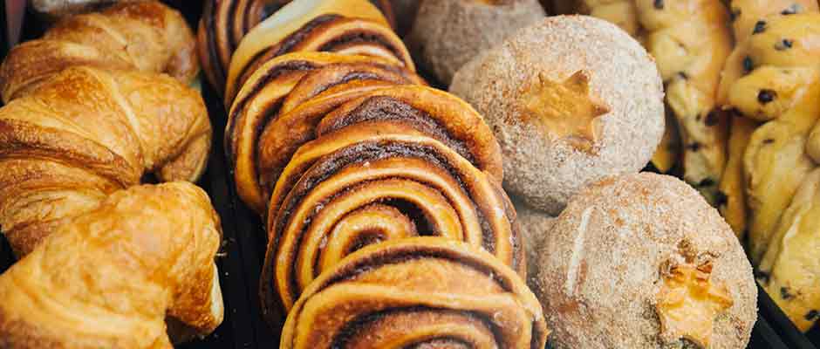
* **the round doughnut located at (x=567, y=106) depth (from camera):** 426 millimetres
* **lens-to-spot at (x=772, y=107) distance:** 455 millimetres
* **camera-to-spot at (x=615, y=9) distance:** 512 millimetres
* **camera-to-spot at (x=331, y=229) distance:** 376 millimetres
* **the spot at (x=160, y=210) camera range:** 361 millimetres
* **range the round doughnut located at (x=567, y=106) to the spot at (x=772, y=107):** 94 millimetres
